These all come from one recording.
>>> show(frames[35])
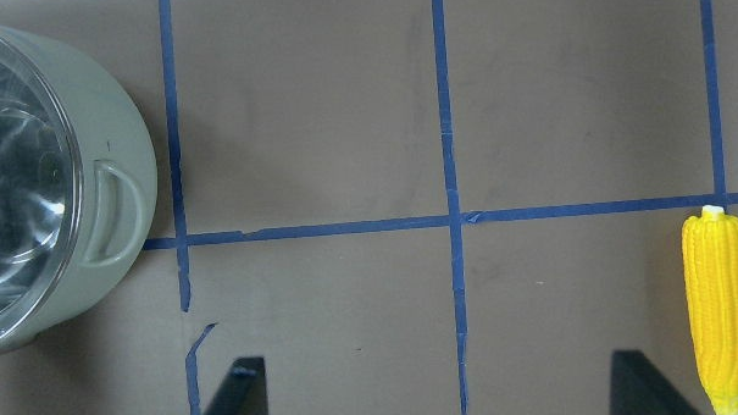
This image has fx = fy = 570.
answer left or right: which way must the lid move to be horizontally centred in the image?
right
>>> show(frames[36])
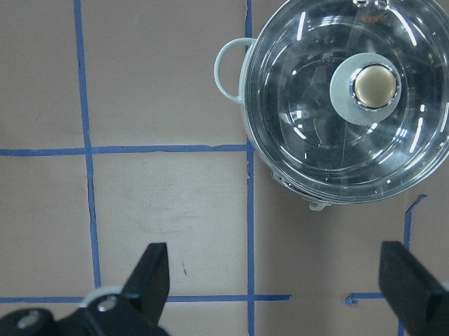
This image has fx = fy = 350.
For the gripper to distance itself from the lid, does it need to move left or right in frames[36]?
left
